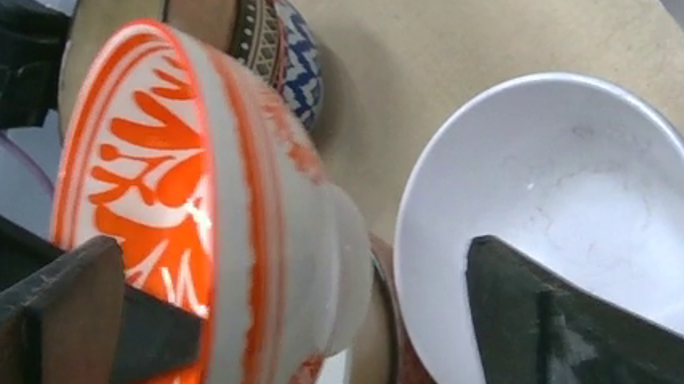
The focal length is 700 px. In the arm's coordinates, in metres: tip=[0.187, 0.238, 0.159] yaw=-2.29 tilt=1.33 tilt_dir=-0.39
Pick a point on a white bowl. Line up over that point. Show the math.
White bowl: at (556, 168)
Where the gripper would land: (642, 291)
Offset right in the picture ≈ -0.018 m
Offset up in the picture ≈ 0.044 m
Picture right, in the arm's axes = (cos(yaw), sin(yaw)) = (cos(-2.29), sin(-2.29)) = (-0.659, -0.752)
Picture up, in the arm's axes = (-sin(yaw), cos(yaw)) = (0.752, -0.659)
Move = offset right × picture right + offset up × picture up = -0.018 × (-0.659, -0.752) + 0.044 × (0.752, -0.659) = (0.045, -0.015) m
New position = tip + move = (0.187, 0.238) + (0.045, -0.015) = (0.232, 0.223) m
Distance to move = √(0.045² + (-0.015)²) = 0.047 m
Already lined up (within 0.02 m)? 0.047 ≥ 0.02, so no
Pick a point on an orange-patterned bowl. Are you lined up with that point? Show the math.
Orange-patterned bowl: at (273, 220)
Where the gripper would land: (642, 291)
Offset right in the picture ≈ 0.019 m (measured parallel to the ground, though from here the point appears left of the landing spot)
Offset up in the picture ≈ 0.001 m
Picture right, in the arm's axes = (cos(yaw), sin(yaw)) = (cos(-2.29), sin(-2.29)) = (-0.659, -0.752)
Picture up, in the arm's axes = (-sin(yaw), cos(yaw)) = (0.752, -0.659)
Move = offset right × picture right + offset up × picture up = 0.019 × (-0.659, -0.752) + 0.001 × (0.752, -0.659) = (-0.012, -0.015) m
New position = tip + move = (0.187, 0.238) + (-0.012, -0.015) = (0.175, 0.223) m
Distance to move = √((-0.012)² + (-0.015)²) = 0.019 m
Lined up (within 0.02 m)? 0.019 < 0.02, so yes
